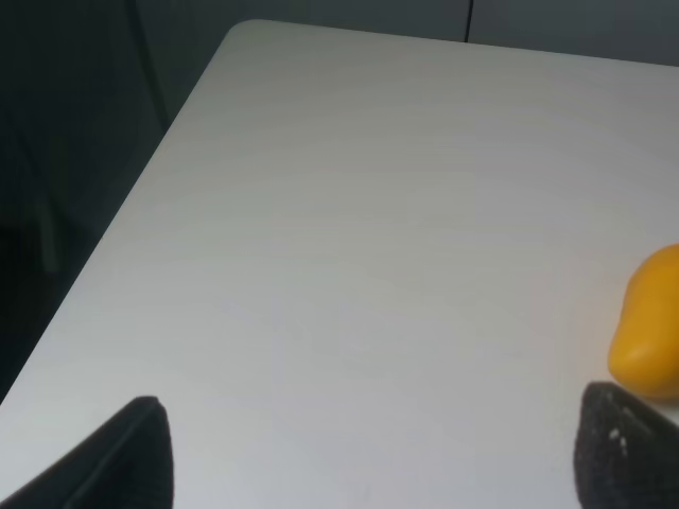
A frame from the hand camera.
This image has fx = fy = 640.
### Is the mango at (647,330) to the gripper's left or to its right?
right

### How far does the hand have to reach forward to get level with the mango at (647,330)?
19.3 centimeters

